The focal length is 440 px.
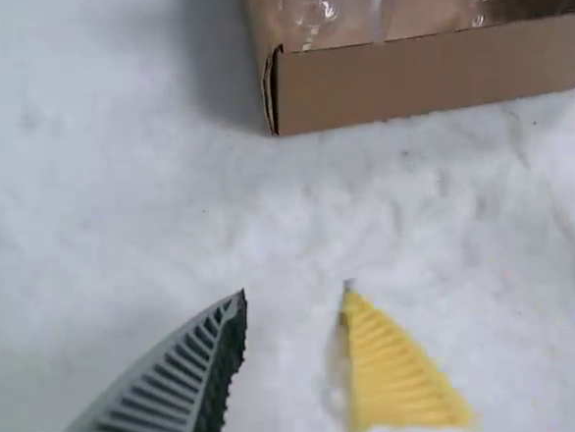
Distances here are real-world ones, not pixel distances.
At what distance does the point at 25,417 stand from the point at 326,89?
0.160 metres

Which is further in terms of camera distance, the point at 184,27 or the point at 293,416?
the point at 184,27

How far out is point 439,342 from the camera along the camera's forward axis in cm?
16.1

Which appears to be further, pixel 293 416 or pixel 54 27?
pixel 54 27

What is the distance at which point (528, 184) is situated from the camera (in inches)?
7.24

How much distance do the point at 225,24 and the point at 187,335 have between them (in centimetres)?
16.4

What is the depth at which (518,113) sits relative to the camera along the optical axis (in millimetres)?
197

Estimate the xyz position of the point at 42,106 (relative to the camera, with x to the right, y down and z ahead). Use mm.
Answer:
(-111, -50, 201)

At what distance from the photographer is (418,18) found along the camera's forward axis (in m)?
0.220

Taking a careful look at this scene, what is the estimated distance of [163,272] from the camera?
0.562 feet

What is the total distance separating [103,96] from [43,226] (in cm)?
6.5

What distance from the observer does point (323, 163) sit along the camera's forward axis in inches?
7.41

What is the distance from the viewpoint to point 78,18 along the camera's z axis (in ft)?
0.722

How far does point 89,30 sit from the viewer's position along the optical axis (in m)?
0.217

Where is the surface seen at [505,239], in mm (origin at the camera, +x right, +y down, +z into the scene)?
(86, 9, 175)

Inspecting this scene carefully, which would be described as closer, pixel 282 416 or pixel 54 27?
pixel 282 416

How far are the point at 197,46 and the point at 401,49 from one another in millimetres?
99

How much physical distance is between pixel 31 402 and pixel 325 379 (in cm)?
10.3

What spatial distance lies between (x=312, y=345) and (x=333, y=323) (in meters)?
0.011

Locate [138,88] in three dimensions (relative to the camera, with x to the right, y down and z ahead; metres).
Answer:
(-0.068, -0.058, 0.204)

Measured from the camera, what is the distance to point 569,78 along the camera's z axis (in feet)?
0.646
